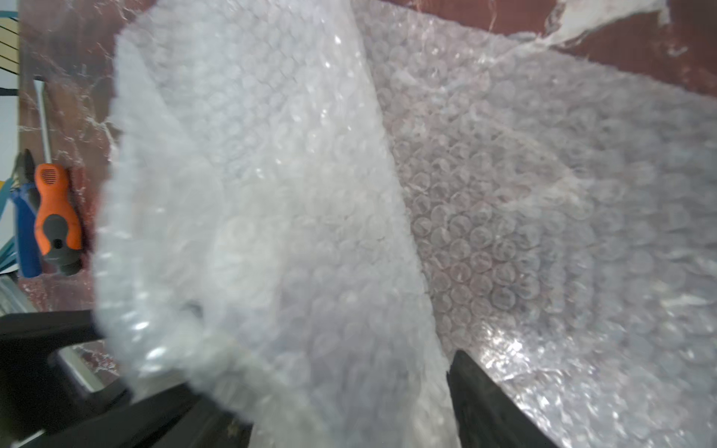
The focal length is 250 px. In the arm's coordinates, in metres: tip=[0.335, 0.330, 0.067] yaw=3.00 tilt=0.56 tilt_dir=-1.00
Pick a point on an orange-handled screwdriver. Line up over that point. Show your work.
Orange-handled screwdriver: pixel (54, 217)
Spot straight below the gripper: (388, 312)
Gap right in the picture ≈ -0.347 m
Gap up in the picture ≈ 0.044 m
Picture right, in the arm's axes = (cos(yaw), sin(yaw)) = (cos(3.00), sin(3.00)) = (-0.990, 0.141)
Picture up, in the arm's axes = (-sin(yaw), cos(yaw)) = (-0.141, -0.990)
Move = gap right × picture right + gap up × picture up = -0.347 × (-0.990, 0.141) + 0.044 × (-0.141, -0.990) = (0.337, -0.092) m
New position = tip + move = (0.335, 0.330) + (0.337, -0.092) = (0.672, 0.238) m
Length of the move = √(0.337² + (-0.092)²) = 0.349 m
Lined up already (within 0.02 m)? 0.349 ≥ 0.02, so no
